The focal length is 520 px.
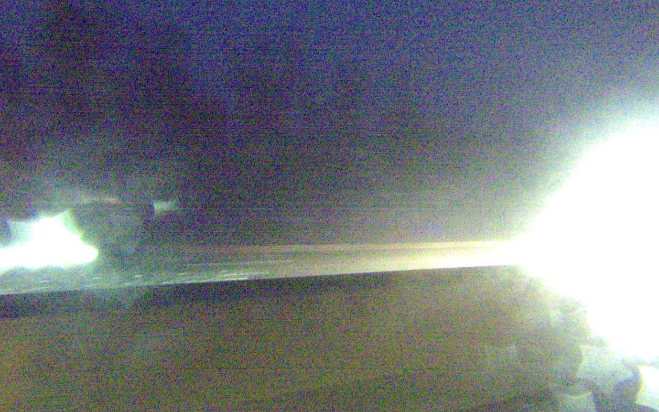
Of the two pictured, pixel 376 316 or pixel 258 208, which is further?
pixel 258 208

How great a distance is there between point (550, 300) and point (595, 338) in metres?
0.74

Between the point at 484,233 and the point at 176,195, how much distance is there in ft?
92.0

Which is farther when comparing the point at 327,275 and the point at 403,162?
the point at 403,162

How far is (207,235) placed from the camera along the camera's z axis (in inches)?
468

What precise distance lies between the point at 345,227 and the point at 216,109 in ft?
64.9

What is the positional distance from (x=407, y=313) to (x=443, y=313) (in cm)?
43

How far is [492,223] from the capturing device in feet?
135

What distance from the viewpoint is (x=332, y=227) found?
5870 centimetres

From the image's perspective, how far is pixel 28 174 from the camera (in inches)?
1585

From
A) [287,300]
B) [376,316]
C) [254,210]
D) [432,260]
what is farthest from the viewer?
[254,210]

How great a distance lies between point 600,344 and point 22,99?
8127 cm

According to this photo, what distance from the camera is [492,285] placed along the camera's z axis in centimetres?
467

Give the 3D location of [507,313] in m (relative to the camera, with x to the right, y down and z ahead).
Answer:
(1.59, 0.93, 4.75)

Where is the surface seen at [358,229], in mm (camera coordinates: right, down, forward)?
(3360, 2687, 60768)

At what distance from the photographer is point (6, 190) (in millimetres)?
38302

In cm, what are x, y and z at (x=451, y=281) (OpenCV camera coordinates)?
(101, 60, 439)

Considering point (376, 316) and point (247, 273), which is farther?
point (247, 273)

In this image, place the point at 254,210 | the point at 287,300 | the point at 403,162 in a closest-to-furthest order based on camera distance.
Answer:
the point at 287,300 → the point at 254,210 → the point at 403,162

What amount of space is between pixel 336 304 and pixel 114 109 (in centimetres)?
5241

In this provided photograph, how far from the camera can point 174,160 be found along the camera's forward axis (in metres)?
48.4

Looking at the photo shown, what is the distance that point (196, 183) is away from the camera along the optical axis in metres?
48.8

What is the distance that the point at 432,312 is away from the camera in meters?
4.24
